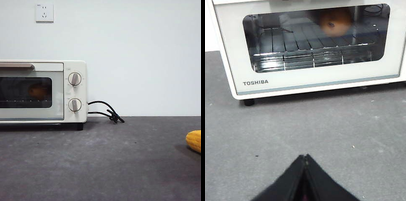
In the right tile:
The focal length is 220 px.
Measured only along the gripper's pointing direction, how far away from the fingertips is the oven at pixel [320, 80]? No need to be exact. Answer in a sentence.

Ignoring sideways offset, the oven at pixel [320, 80] is ahead of the fingertips along the gripper's axis by 28 centimeters.

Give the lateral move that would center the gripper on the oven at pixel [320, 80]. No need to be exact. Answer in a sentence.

With respect to the gripper tips, the lateral displacement of the oven at pixel [320, 80] is 3 centimeters right.

